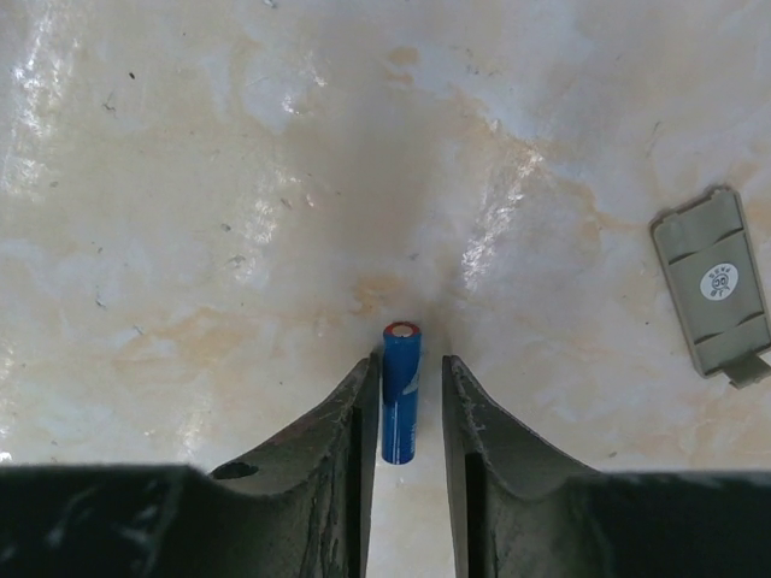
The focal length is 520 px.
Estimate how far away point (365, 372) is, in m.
0.124
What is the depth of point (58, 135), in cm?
11.9
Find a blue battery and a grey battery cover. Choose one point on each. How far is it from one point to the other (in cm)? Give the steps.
Blue battery: at (400, 391), depth ≈ 14.7 cm
Grey battery cover: at (712, 294), depth ≈ 14.8 cm
Gap across the image ≈ 9.3 cm
Depth gap = 14.8 − 14.7 = 0.1 cm
Total distance = √(gap across the image² + depth gap²) = √(9.3² + 0.1²) = 9.3 cm
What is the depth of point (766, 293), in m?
0.151
